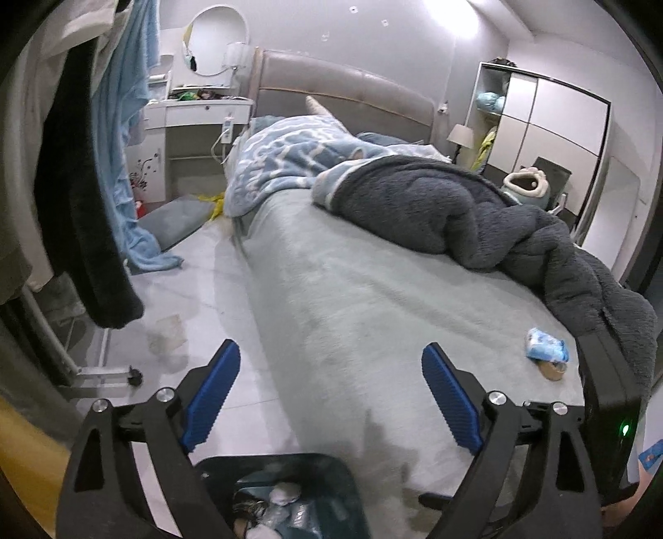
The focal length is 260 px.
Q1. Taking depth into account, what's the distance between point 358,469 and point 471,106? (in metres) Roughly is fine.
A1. ~3.00 metres

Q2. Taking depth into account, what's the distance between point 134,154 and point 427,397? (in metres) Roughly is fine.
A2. ~1.58 metres

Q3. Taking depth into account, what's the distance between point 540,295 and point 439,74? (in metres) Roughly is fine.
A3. ~2.30 metres

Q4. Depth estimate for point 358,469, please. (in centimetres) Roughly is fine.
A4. ~23 centimetres

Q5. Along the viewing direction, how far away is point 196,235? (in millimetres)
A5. ~1146 millimetres

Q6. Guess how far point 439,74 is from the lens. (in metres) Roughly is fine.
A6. ~1.63 metres

